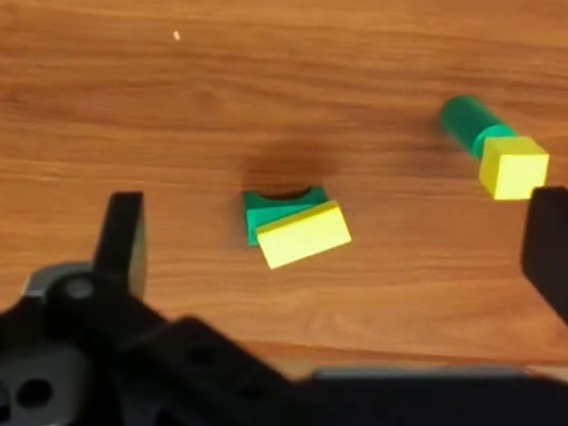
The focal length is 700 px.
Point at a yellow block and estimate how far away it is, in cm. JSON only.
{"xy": [311, 232], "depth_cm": 50.7}
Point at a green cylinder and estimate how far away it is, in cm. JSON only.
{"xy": [472, 124], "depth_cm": 47.3}
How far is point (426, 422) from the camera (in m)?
0.088
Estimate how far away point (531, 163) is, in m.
0.423
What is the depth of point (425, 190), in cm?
52.6
